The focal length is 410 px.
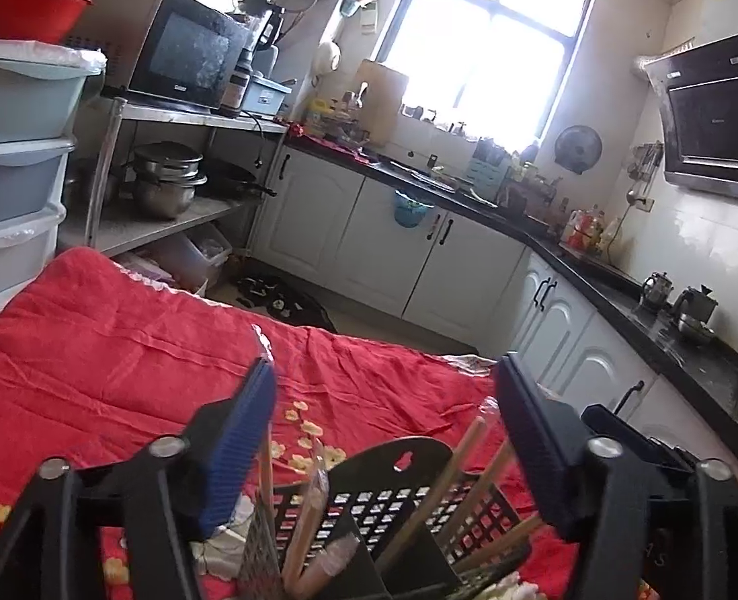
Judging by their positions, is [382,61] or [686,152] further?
[382,61]

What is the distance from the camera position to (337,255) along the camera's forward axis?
200.8 centimetres

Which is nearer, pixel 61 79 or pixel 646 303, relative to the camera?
pixel 61 79

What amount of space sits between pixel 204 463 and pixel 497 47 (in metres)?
2.717

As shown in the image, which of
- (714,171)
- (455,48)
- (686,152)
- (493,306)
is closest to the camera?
(714,171)

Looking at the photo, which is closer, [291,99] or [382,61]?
[291,99]

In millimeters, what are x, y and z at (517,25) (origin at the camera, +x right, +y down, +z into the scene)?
(933, -1705, 2061)

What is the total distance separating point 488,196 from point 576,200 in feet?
1.818

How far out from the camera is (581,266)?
1.404 meters

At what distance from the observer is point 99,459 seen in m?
0.279

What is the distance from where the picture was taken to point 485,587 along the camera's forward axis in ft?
0.826

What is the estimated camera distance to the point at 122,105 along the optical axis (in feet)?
2.275

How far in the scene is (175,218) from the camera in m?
1.225

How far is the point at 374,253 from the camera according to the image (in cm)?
197.4

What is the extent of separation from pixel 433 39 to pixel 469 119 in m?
0.564

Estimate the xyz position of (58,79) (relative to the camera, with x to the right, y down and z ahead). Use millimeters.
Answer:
(-558, -375, 502)

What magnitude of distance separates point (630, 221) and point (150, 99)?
2.229 metres

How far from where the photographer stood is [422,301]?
6.686 ft

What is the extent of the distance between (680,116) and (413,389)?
5.684 ft

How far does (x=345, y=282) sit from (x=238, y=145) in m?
0.865

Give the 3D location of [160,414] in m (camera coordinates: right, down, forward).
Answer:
(-0.204, 0.115, 0.361)

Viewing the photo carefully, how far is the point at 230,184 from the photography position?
1.651 meters

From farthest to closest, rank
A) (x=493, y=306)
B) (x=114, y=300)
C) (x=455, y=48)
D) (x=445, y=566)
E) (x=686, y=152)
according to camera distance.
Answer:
(x=455, y=48) → (x=493, y=306) → (x=686, y=152) → (x=114, y=300) → (x=445, y=566)
